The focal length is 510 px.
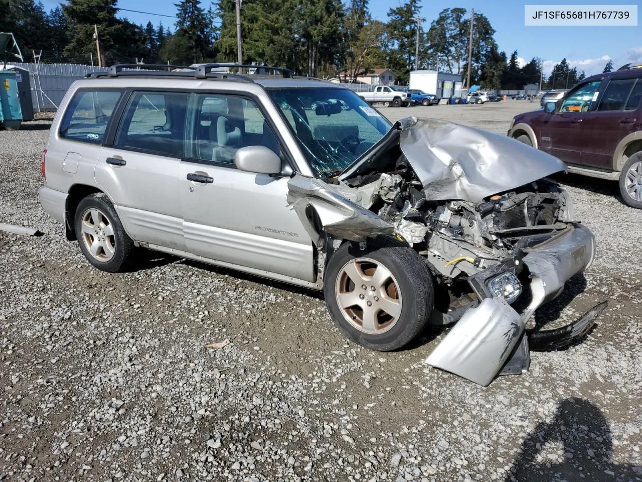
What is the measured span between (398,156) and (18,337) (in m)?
3.28

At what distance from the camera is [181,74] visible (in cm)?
456

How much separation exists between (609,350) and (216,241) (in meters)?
3.13

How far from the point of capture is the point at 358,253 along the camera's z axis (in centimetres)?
353

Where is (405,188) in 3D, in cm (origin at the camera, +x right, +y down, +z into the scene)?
(64, -40, 388)

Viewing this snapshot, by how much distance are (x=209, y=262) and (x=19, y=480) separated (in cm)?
230

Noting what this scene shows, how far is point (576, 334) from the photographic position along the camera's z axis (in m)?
3.45

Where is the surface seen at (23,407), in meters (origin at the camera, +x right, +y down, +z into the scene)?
(-1.80, 1.01, 3.08)

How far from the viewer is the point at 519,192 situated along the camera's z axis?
3.74 meters

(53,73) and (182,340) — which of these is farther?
(53,73)

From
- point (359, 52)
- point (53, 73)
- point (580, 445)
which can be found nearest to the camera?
point (580, 445)

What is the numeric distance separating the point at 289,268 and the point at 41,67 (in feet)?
91.9

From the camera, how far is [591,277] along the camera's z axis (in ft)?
16.4

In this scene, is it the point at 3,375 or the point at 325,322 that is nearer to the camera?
the point at 3,375

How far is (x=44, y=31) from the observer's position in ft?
248

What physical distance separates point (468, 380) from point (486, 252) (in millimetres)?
837

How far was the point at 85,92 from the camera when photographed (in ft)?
16.8

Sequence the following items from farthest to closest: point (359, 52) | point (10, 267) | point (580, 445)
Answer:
point (359, 52), point (10, 267), point (580, 445)

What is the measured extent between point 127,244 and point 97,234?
15.9 inches

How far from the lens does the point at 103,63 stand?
171 feet

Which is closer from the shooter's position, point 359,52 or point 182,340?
point 182,340

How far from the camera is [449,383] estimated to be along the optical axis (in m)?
3.31

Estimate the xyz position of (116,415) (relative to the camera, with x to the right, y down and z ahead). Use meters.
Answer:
(-1.21, 1.03, 3.01)
